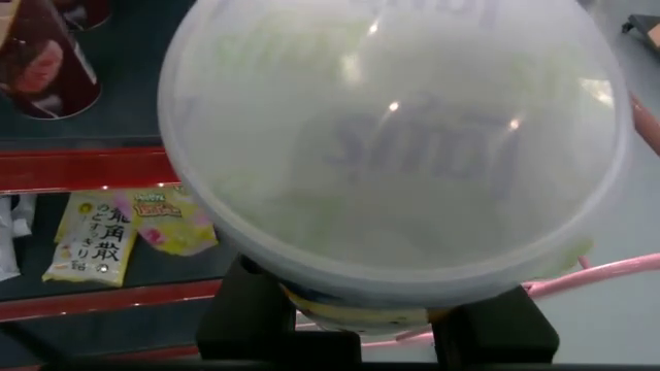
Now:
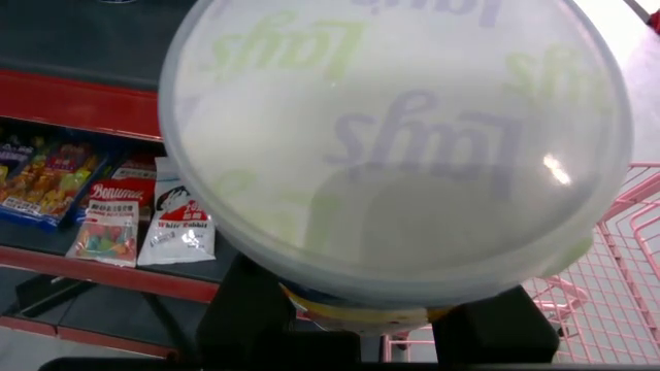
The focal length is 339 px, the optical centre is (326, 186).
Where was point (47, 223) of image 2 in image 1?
out of view
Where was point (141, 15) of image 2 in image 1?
out of view
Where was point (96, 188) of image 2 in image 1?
out of view
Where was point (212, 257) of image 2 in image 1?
[16, 273]
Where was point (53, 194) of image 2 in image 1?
out of view
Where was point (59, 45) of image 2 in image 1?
out of view
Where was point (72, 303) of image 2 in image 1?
out of view
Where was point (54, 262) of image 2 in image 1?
out of view
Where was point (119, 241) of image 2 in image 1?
out of view
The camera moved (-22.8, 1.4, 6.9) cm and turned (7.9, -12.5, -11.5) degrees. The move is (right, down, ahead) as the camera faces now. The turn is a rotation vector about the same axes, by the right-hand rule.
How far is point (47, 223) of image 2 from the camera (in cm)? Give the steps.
Match in image 1: out of view, so can't triangulate
Depth by eye ~ 62.5 cm
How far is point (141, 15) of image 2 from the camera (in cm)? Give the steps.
Match in image 1: out of view, so can't triangulate
Depth by eye ~ 34.1 cm
